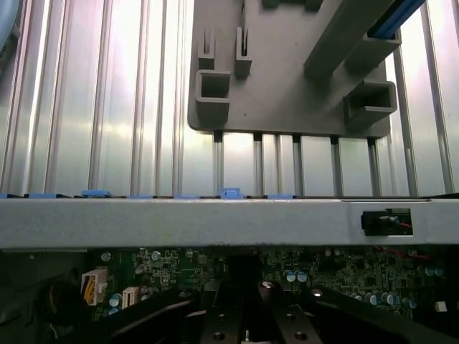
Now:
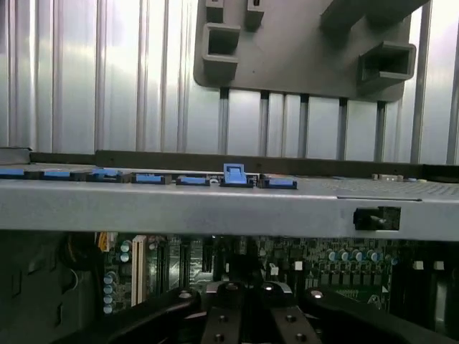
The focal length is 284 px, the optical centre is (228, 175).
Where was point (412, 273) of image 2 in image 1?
[435, 315]
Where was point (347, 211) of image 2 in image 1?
[354, 215]
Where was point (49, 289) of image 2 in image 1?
out of view
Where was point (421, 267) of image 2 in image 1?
[444, 309]
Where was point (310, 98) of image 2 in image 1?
[302, 138]
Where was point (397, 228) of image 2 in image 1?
[411, 232]
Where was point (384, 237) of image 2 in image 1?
[397, 243]
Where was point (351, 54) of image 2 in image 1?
[335, 96]
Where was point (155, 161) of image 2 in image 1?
hidden
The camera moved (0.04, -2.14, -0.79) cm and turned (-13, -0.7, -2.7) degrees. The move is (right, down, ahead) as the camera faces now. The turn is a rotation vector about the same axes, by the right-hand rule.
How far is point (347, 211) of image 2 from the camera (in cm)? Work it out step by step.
Same point in image 1: (354, 215)
Lens distortion: small
With the camera's turn undone = (354, 215) rotated by (13, 0.7, 2.7) degrees = (357, 156)
Shift in y = 156 - 211 = -55 px
Pixels from centre = 156 - 175 = -19 px
Depth = (focal length · move down - pixels from centre · move ahead) / shift = (284 · (-2.14) - (-19) · (-0.79)) / (-55) = (-607.76 - 15.01) / (-55) = -622.77 / (-55) = 11.3 cm
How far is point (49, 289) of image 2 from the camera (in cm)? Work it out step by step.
Same point in image 1: out of view, so can't triangulate
Estimated depth ≈ 18.7 cm
